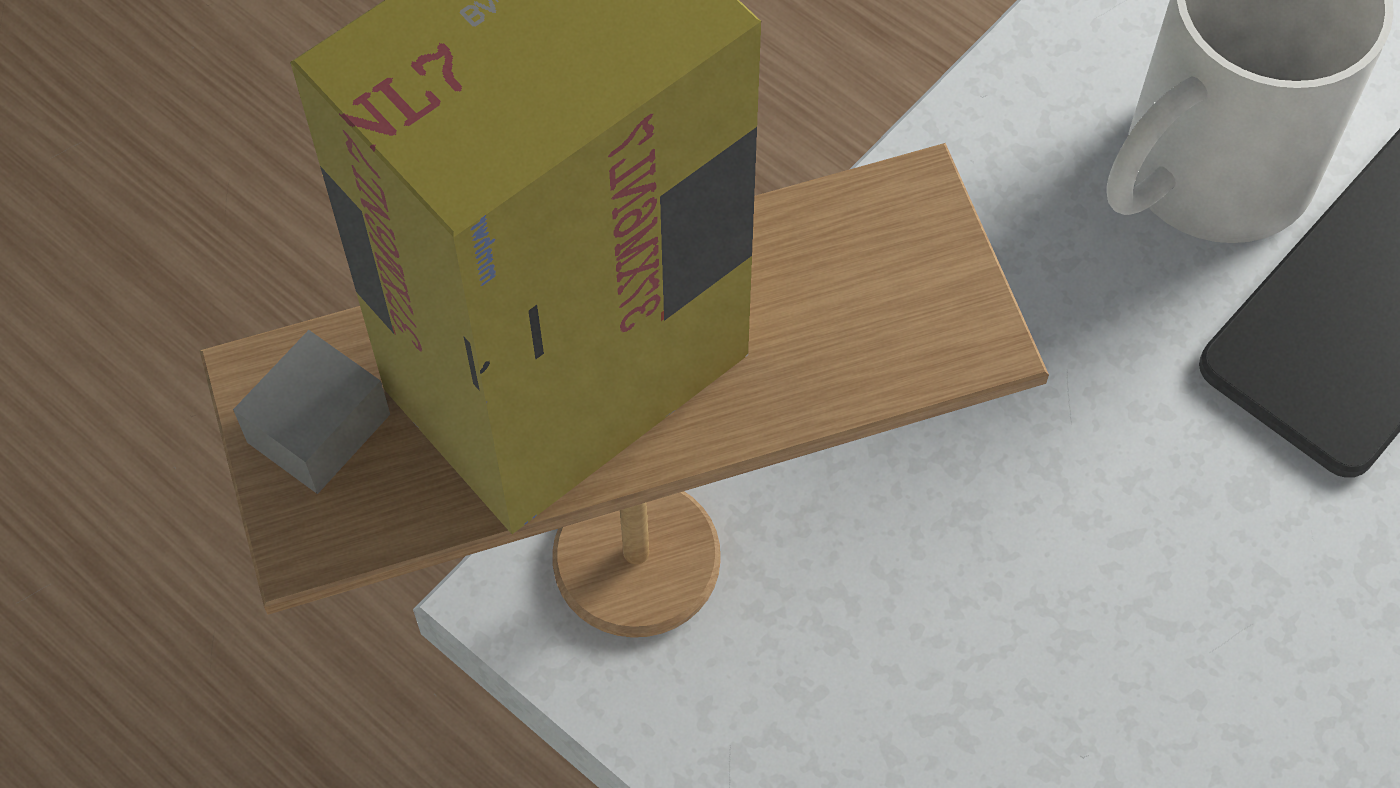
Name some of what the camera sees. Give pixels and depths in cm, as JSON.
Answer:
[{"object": "box", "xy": [542, 219], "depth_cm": 52.3}]

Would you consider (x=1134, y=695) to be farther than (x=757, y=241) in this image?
Yes

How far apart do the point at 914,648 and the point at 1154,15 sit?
0.307 meters

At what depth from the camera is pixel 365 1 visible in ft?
6.498

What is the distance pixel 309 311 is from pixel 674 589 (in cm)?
108.4

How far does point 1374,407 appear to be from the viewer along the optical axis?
0.843 m

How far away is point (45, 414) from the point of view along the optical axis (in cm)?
179.4

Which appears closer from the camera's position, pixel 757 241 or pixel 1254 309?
pixel 757 241

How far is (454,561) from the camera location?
5.694ft

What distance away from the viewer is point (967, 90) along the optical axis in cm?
91.9

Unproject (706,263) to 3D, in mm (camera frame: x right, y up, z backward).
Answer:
(2, 36, -607)

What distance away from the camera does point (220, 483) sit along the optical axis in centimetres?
176.6

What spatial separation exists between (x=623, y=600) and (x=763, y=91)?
118.2 cm

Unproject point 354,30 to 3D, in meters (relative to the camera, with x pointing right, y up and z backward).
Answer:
(-0.082, 0.087, -0.524)

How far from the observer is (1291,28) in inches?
34.36

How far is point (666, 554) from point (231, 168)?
1.181 metres

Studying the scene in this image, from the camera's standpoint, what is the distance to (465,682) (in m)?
1.690

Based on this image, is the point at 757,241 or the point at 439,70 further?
the point at 757,241
